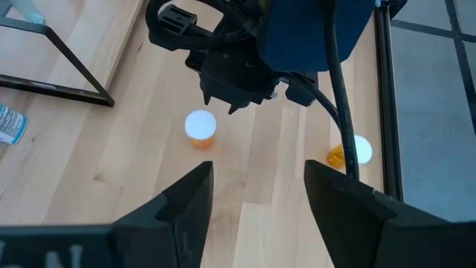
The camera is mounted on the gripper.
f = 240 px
Input: Which side of the fingers is the white bottle near (13, 122) on, and how far over? Measure in metres. Number only. Positive means right.
Output: -0.353
Input: Where is the white cap near (201, 121) left-right relative to the gripper fingers, and how far? Measure in metres. Number only. Count right as positive.
Output: -0.065
Input: How far does the hand have to reach forward to get level with the white bottle near (13, 122)? Measure in metres. Number only.
Output: 0.245
Input: How far does the camera sit from the white cap near (201, 121)? Measure in metres. Number only.
Output: 0.350
